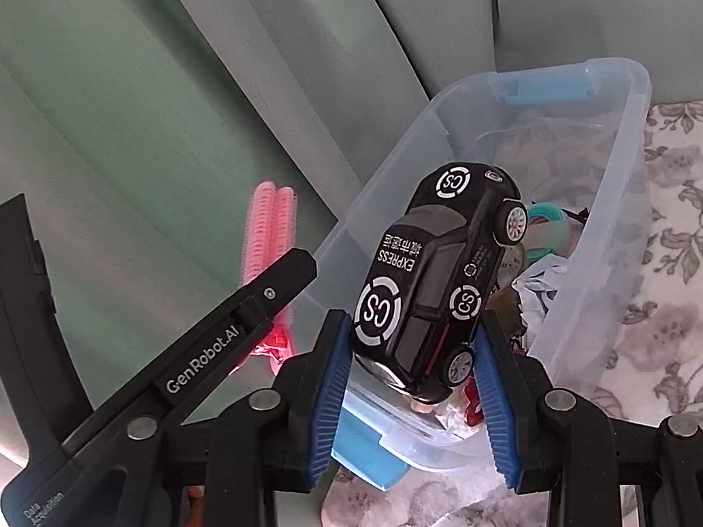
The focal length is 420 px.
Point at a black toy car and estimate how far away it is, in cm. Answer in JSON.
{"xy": [432, 275], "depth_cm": 10.8}
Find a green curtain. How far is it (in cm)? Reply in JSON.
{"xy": [160, 3], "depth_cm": 30.0}
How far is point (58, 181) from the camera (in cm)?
21.7
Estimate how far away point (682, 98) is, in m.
0.407
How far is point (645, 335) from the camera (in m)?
0.292
